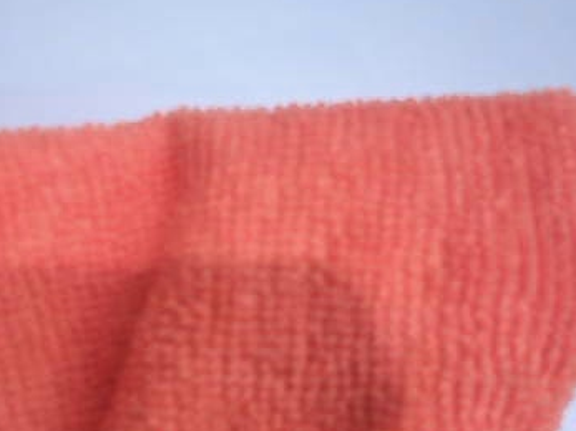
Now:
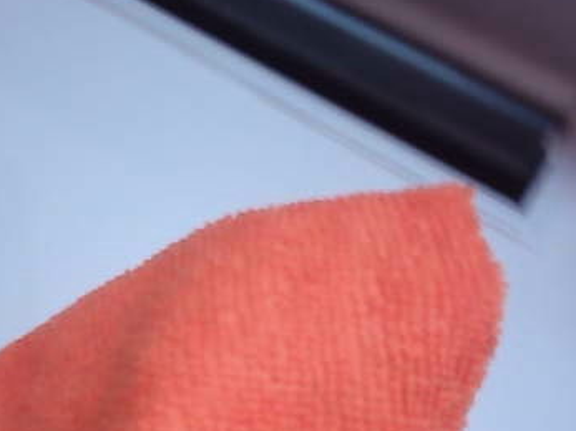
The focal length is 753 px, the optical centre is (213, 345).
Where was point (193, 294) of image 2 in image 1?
moved
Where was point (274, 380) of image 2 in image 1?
moved
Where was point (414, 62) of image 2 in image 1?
out of view
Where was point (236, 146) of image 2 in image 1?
out of view
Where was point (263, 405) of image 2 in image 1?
moved
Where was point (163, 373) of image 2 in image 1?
moved
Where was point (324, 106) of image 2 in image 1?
out of view
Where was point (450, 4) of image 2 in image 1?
out of view
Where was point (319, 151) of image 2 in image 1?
out of view
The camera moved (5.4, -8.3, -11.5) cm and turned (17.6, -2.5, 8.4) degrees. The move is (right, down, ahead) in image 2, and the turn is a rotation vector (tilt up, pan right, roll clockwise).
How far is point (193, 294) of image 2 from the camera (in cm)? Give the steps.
Match in image 1: it moved, so can't triangulate
Depth by eye ≈ 12.1 cm
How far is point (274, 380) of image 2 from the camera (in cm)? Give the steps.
Match in image 1: it moved, so can't triangulate
Depth by eye ≈ 11.4 cm
